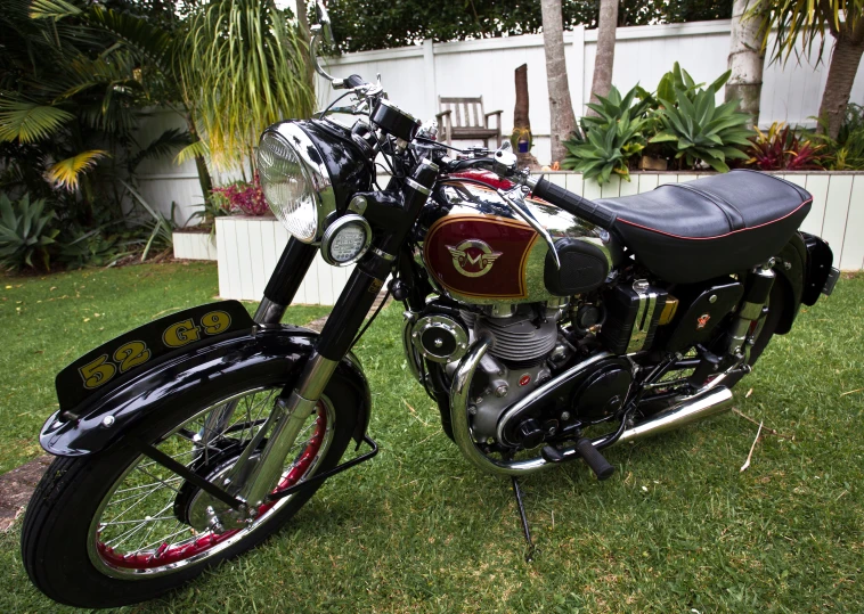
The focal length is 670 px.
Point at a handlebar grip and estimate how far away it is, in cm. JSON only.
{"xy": [575, 204], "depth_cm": 122.4}
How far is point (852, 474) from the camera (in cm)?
154.5
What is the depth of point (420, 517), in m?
1.48
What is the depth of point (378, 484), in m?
1.61
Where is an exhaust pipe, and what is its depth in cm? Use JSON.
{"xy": [539, 463], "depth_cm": 142.9}
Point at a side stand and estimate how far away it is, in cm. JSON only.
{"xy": [523, 520], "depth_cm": 140.2}
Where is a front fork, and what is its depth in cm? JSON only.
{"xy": [325, 345], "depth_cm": 119.5}
